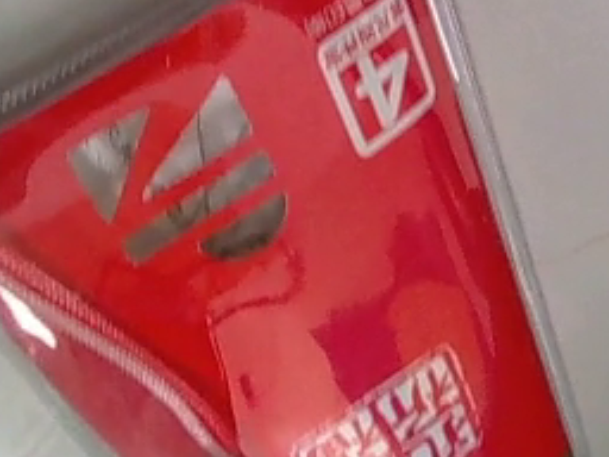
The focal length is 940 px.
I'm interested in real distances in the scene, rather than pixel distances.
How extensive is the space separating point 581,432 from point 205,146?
0.462ft

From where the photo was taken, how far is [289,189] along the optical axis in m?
0.143

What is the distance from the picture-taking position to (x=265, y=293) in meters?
0.151

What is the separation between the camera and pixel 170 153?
0.132 metres

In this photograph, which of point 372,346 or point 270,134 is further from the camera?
point 372,346

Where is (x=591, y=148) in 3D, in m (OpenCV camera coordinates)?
(0.057, -0.016, 0.185)

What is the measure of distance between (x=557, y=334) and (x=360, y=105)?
92 mm

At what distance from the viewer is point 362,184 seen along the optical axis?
0.488ft

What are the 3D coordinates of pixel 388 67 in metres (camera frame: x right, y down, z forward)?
(0.013, -0.025, 0.141)

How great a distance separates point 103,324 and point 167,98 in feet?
0.119

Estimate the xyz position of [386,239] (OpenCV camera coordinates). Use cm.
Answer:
(1.4, 0.1, 15.6)

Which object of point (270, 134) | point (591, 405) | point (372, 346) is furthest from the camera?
point (591, 405)

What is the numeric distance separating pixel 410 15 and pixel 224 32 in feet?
0.099

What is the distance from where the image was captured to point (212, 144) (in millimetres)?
134

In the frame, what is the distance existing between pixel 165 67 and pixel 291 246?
0.037m

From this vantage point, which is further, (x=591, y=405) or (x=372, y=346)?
(x=591, y=405)

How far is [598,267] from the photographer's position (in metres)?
0.204

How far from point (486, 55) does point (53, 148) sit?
0.248 feet

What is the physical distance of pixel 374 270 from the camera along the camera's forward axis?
0.159m

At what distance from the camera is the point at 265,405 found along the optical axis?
0.163m

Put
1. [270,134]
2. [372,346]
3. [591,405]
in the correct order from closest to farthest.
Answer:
[270,134] → [372,346] → [591,405]

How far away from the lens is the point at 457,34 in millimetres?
154
